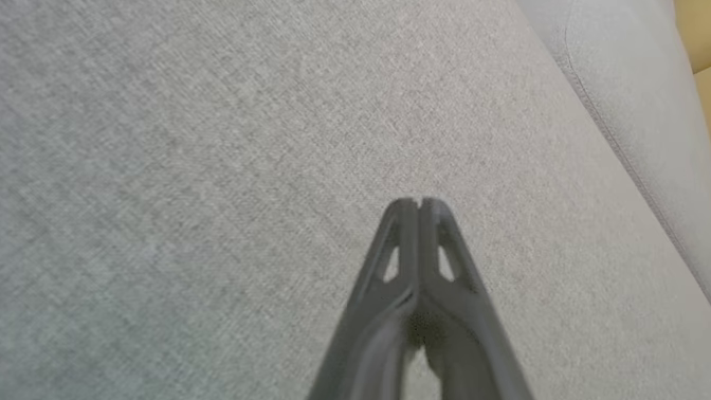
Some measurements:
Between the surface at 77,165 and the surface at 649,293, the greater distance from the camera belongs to the surface at 649,293.
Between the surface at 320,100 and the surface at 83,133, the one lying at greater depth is the surface at 320,100.
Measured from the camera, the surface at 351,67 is 192 millimeters away.
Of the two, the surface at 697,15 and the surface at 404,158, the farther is the surface at 697,15.
